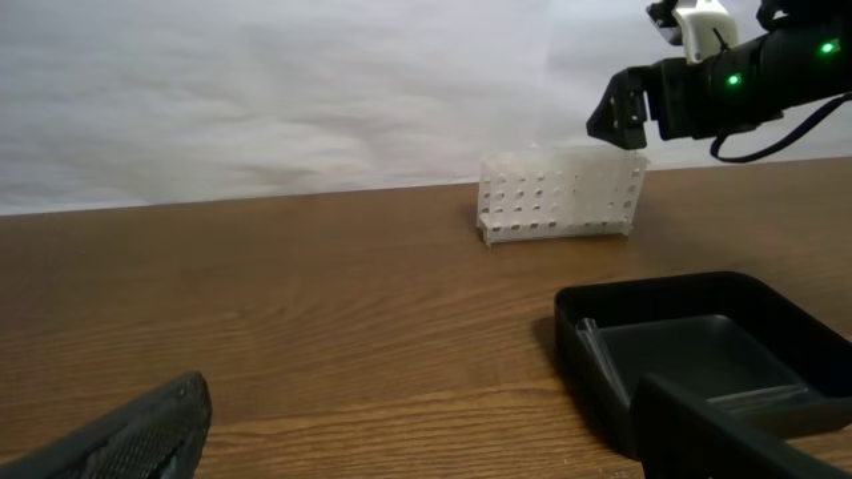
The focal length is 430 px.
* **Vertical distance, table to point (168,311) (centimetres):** 0.0
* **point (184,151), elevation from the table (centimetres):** 7.3
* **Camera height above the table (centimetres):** 25.2
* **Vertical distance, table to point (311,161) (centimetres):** 4.8
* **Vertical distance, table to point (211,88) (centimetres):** 15.2
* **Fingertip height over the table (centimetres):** 17.3
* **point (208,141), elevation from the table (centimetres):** 8.5
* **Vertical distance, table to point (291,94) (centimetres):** 13.9
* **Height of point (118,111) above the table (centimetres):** 12.8
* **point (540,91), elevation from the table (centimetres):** 13.2
